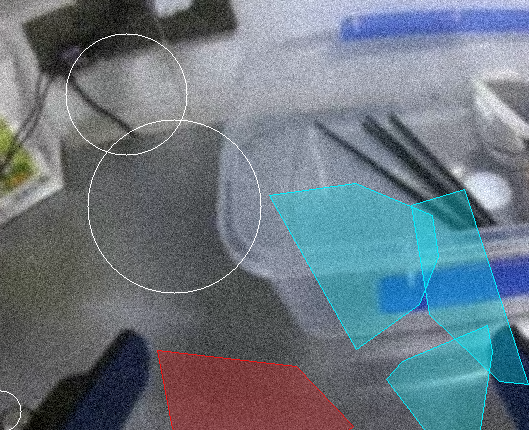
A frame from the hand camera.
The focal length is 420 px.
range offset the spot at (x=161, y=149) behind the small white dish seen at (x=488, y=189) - 15 cm
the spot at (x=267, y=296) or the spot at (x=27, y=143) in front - the spot at (x=267, y=296)
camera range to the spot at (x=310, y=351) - 31 cm
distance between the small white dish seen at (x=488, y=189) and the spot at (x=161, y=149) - 39 cm
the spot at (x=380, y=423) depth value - 27 cm
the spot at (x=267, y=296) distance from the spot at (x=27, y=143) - 36 cm
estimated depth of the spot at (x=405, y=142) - 44 cm
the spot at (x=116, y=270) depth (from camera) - 41 cm
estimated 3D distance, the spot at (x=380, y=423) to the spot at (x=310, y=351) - 8 cm
